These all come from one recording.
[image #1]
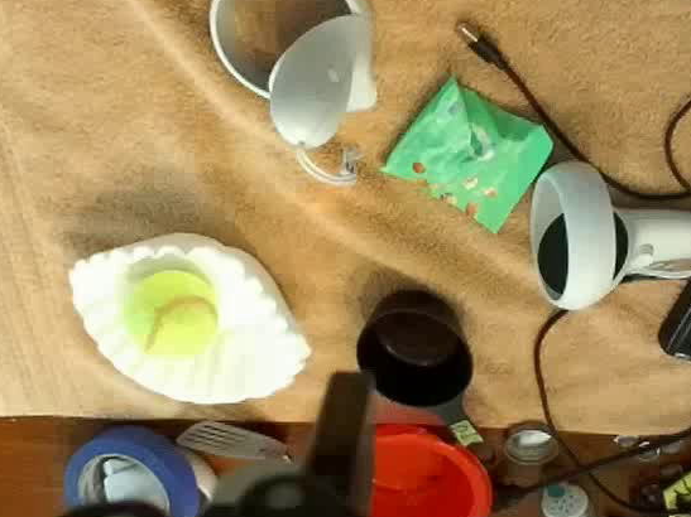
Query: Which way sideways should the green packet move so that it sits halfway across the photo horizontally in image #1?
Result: Left
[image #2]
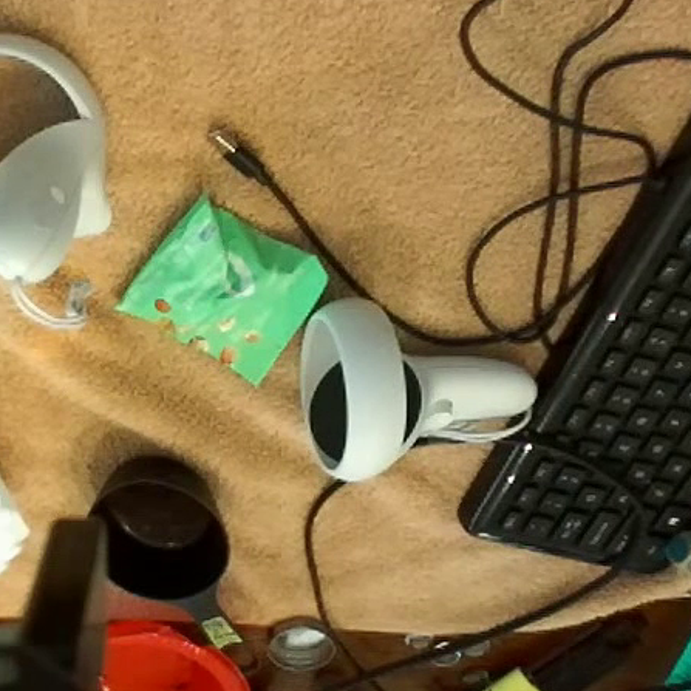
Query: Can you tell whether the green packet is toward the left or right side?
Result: Left
